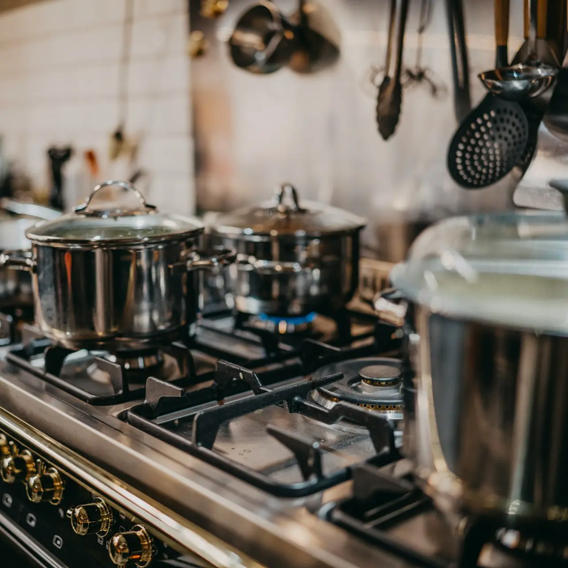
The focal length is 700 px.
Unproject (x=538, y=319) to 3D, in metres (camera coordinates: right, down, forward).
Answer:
(0.20, 0.03, 0.56)

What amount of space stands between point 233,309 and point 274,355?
0.30m

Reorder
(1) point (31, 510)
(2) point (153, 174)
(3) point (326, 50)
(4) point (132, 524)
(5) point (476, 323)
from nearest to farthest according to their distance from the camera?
(5) point (476, 323), (4) point (132, 524), (1) point (31, 510), (3) point (326, 50), (2) point (153, 174)

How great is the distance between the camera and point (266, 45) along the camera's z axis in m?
1.59

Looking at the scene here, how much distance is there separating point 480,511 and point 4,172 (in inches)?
98.9

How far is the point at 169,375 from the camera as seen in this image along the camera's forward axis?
1217mm

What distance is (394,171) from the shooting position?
1437mm

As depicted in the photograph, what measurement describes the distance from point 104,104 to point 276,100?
2.58 ft

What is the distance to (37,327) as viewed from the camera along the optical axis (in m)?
1.33

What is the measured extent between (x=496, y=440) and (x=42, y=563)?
744 mm

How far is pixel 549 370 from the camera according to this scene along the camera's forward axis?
57 cm

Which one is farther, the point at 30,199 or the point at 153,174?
the point at 30,199

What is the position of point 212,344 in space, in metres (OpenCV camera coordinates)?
(-0.14, 0.12, 1.38)

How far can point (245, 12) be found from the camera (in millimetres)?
1601

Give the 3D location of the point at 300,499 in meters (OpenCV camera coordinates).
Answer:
(0.02, 0.23, 0.75)

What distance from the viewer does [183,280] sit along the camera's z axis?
1164mm

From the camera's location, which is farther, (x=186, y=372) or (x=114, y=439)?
(x=186, y=372)

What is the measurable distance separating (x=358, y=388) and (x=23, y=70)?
6.87 feet

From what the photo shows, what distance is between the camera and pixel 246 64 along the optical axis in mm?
1636

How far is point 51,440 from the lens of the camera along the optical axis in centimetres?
104

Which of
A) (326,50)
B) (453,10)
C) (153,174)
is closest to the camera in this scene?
(453,10)

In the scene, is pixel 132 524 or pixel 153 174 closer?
pixel 132 524

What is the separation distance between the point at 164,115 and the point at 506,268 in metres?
1.54
